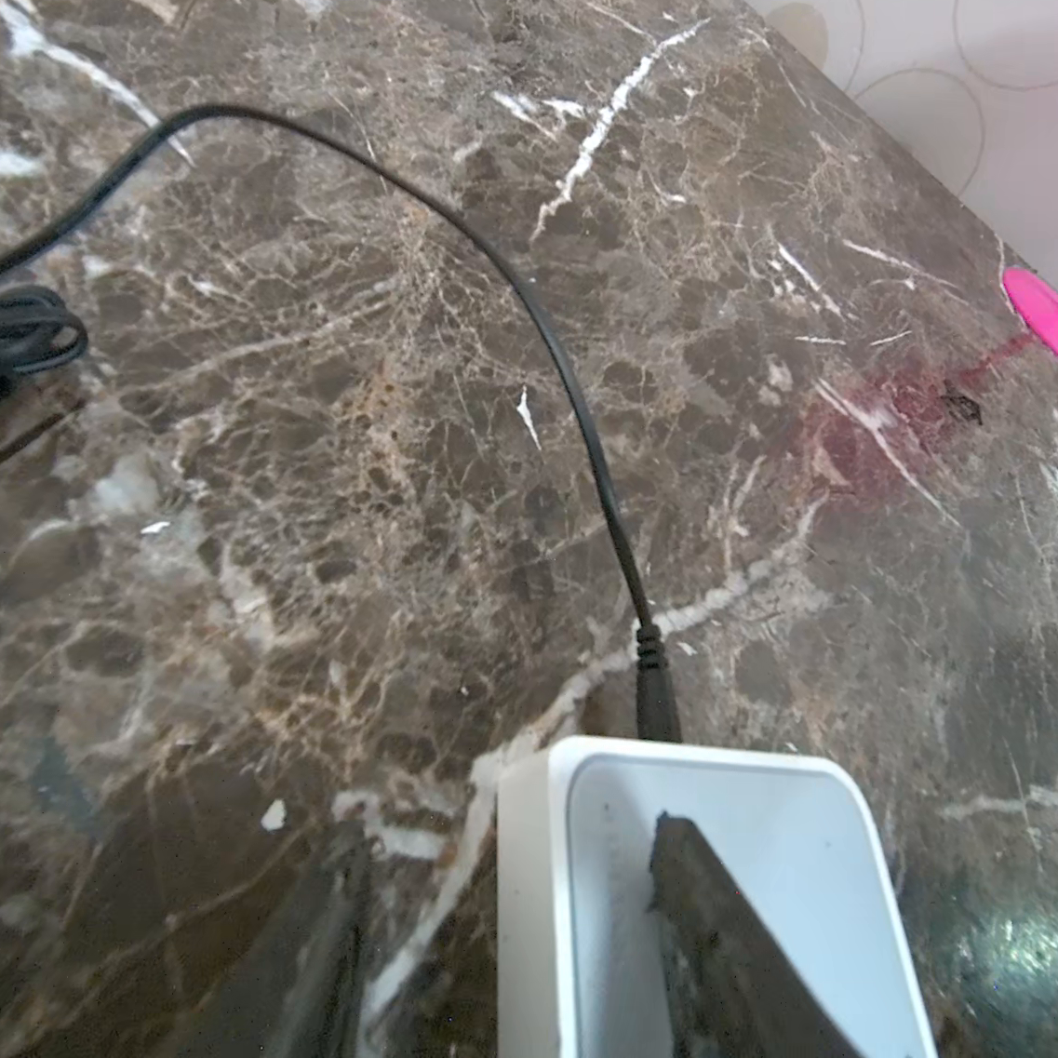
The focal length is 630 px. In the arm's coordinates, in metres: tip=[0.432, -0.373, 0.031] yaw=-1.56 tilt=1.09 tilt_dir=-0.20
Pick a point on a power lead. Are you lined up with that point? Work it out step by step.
Power lead: at (554, 356)
Going straight down, the gripper lands at: (464, 871)
Offset right in the picture ≈ 0.020 m
Offset up in the picture ≈ 0.121 m
Picture right, in the arm's axes = (cos(yaw), sin(yaw)) = (cos(-1.56), sin(-1.56)) = (0.011, -1.000)
Picture up, in the arm's axes = (-sin(yaw), cos(yaw)) = (1.000, 0.011)
Move = offset right * picture right + offset up * picture up = 0.020 * (0.011, -1.000) + 0.121 * (1.000, 0.011) = (0.121, -0.019) m
New position = tip + move = (0.432, -0.373) + (0.121, -0.019) = (0.553, -0.392) m
Distance to move = sqrt(0.121^2 + (-0.019)^2) = 0.122 m
Lined up (within 0.02 m)? 0.122 >= 0.02, so no
